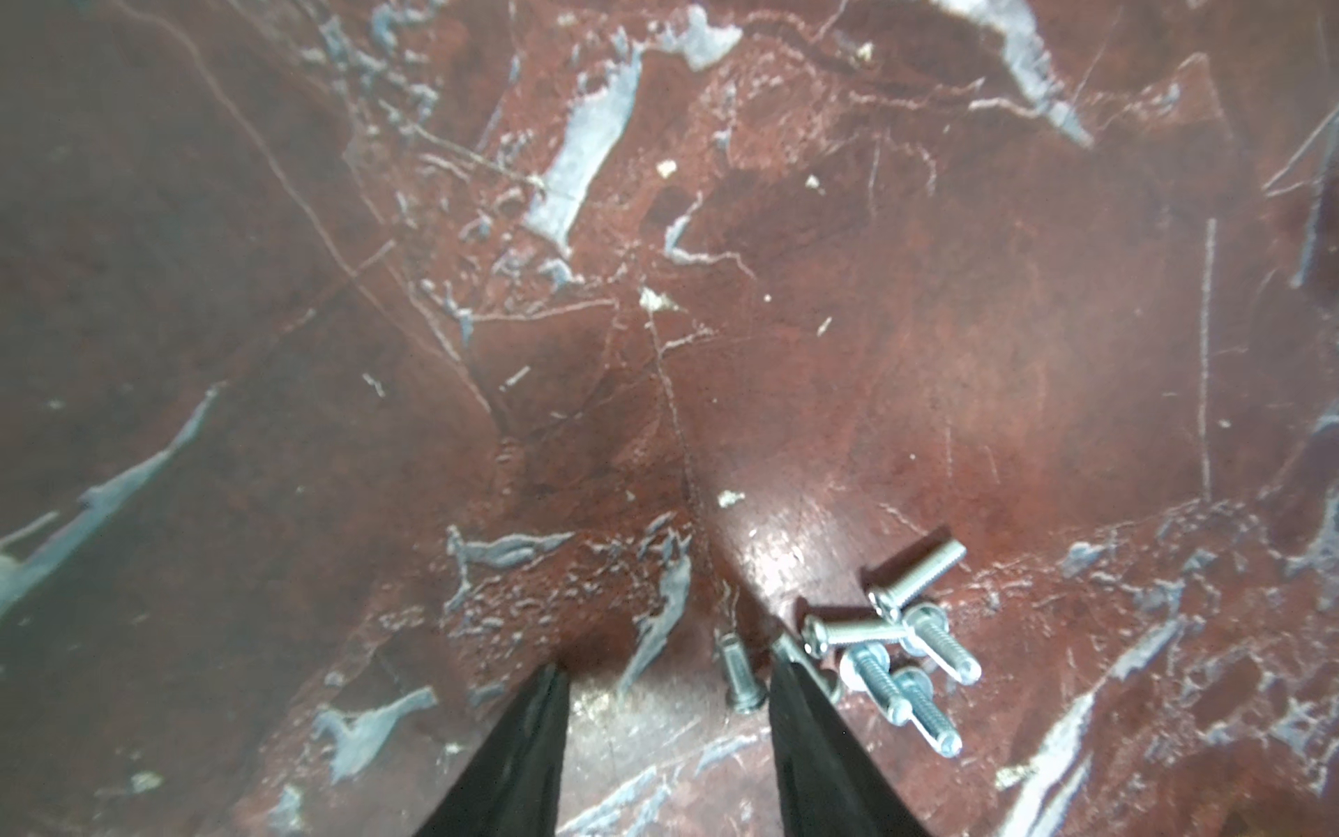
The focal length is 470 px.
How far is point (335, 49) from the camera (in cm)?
7.7
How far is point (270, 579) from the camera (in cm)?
8.7
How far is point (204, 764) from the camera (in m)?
0.091
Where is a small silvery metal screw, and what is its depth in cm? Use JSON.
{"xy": [862, 667], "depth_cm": 10.3}
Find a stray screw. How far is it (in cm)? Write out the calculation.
Pixel: (890, 597)
Edges: (876, 609), (965, 554)
Size in pixels = sqrt((965 - 876)**2 + (609 - 554)**2) = 105 px
Real size ~ 2.3 cm
Distance = focal length * real size / size in pixels = 470 * 2.3 / 105 = 10.3 cm
